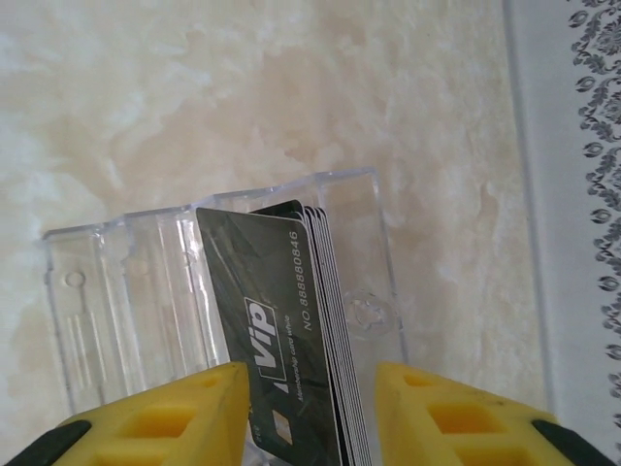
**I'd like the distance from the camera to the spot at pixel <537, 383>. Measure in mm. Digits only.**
335

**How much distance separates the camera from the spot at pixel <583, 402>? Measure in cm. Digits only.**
34.7

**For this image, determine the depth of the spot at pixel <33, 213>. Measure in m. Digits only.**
0.156

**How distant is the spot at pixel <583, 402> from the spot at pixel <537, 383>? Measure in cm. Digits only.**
5.6

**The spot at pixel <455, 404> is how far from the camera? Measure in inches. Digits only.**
2.7

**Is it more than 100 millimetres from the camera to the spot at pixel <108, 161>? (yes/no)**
yes

